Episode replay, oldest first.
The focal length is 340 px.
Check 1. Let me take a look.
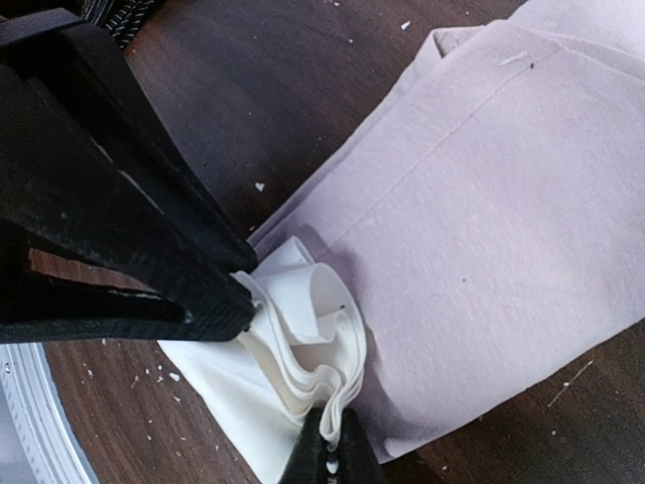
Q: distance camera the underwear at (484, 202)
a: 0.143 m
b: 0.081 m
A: b: 0.081 m
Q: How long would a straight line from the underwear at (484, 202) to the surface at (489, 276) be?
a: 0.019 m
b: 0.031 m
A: a: 0.019 m
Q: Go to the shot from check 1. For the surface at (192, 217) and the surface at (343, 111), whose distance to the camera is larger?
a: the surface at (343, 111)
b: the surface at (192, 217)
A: a: the surface at (343, 111)
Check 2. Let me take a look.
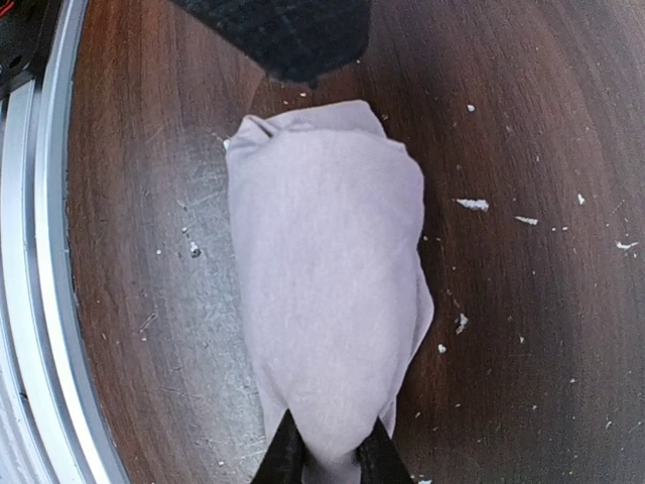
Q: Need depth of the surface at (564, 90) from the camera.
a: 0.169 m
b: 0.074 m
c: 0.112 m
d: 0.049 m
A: c: 0.112 m
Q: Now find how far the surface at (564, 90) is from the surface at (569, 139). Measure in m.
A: 0.023 m
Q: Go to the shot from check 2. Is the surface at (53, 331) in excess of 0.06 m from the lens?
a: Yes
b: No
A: a: Yes
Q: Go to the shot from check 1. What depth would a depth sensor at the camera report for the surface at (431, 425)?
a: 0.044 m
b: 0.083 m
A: b: 0.083 m
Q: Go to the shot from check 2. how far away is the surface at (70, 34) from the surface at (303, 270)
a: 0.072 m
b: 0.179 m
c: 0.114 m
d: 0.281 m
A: b: 0.179 m
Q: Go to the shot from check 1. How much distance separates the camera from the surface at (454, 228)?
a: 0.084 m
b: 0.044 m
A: a: 0.084 m
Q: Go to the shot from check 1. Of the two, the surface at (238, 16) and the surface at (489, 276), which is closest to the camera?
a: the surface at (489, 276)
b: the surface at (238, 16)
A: a: the surface at (489, 276)
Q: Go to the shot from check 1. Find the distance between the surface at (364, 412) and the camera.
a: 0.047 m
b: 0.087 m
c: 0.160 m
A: b: 0.087 m
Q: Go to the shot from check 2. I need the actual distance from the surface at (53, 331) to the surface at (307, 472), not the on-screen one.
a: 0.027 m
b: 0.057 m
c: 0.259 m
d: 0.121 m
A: d: 0.121 m
